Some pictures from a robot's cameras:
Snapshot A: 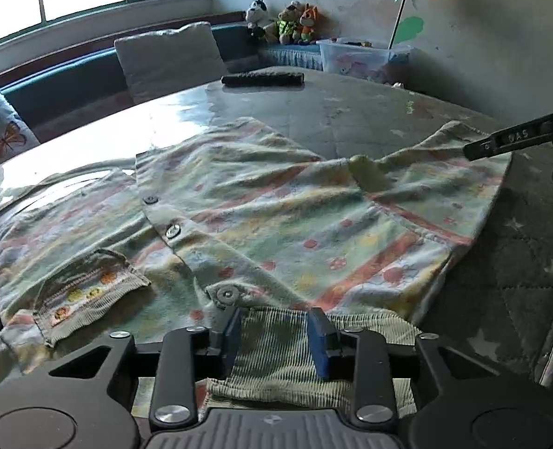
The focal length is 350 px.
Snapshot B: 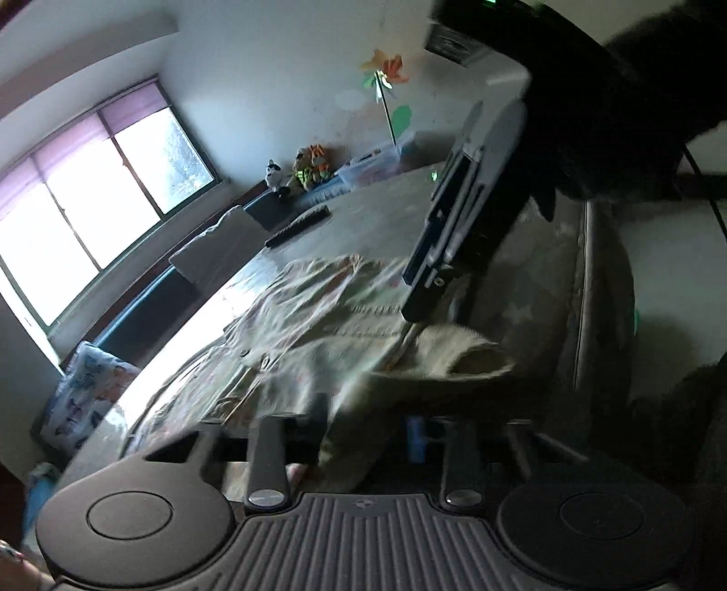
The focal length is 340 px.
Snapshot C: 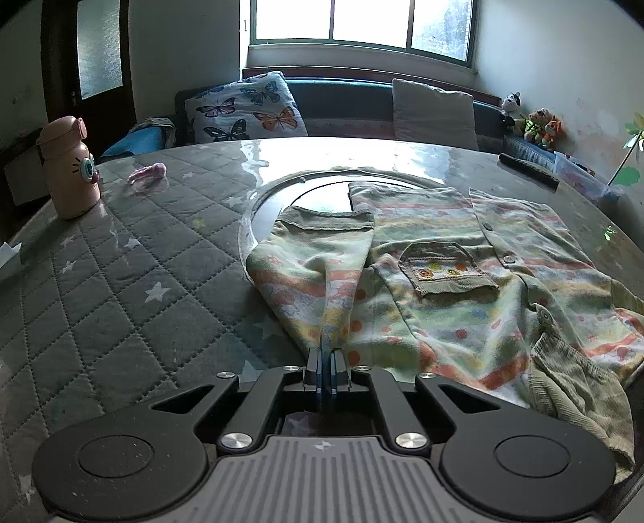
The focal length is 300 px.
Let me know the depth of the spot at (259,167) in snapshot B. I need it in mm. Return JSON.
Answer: {"result_mm": 2448}
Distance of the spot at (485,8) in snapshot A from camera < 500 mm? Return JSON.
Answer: {"result": false}
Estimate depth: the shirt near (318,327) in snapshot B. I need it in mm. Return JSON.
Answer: {"result_mm": 286}
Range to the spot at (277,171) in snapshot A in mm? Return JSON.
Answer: {"result_mm": 314}
